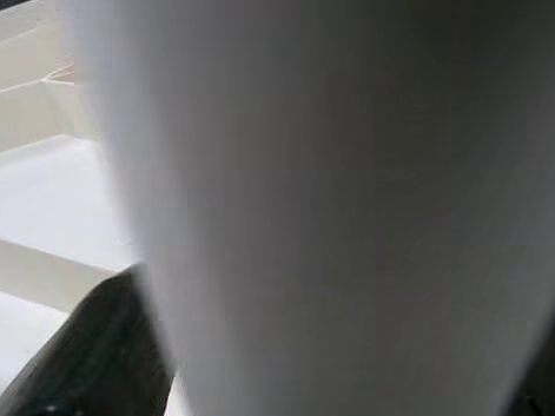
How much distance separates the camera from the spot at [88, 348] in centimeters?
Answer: 6.2
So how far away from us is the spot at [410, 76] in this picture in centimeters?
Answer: 4.5
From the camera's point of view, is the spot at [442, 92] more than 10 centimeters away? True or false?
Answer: False.
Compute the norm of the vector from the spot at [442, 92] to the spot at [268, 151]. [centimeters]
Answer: 1.9
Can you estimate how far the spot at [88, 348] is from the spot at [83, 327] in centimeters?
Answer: 0.4
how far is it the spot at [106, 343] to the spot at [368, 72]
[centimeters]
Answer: 4.8
